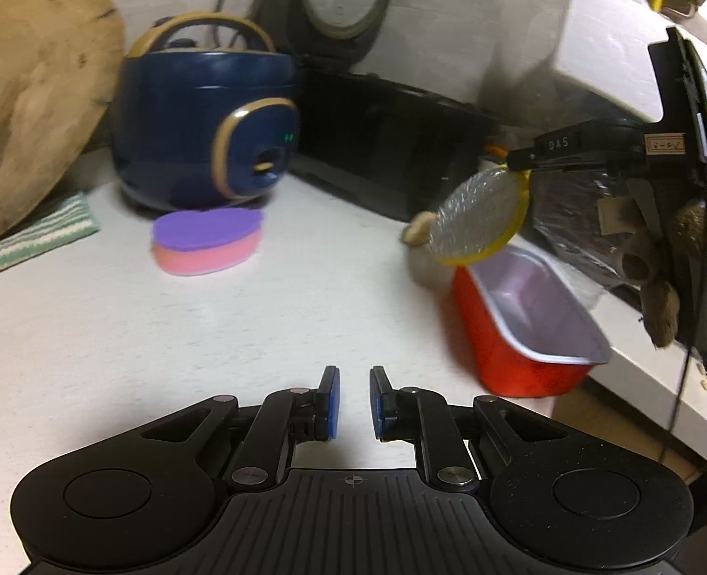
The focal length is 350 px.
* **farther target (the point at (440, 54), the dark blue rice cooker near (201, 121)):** The point at (440, 54)
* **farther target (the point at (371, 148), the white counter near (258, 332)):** The point at (371, 148)
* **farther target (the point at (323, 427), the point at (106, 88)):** The point at (106, 88)
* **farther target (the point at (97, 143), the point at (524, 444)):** The point at (97, 143)
